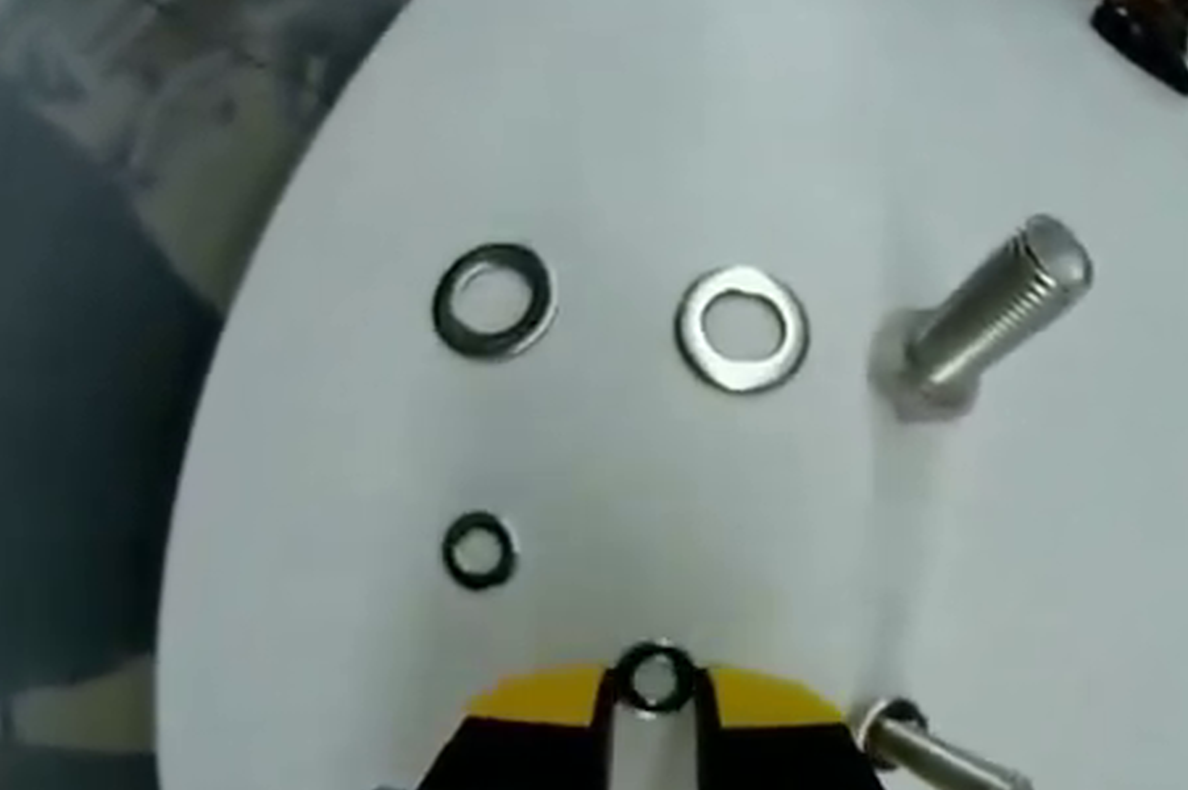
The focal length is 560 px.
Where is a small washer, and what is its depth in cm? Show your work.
Pixel: (733, 375)
Opposite edges: (678, 329), (807, 329)
Apparent size = 807 - 678 = 129 px
True size ≈ 3.4 cm
Distance from the camera = focal length · true size / apparent size = 560 · 3.4 / 129 = 14.8 cm
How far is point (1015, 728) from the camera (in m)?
0.111
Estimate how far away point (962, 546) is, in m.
0.125
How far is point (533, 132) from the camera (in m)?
0.162
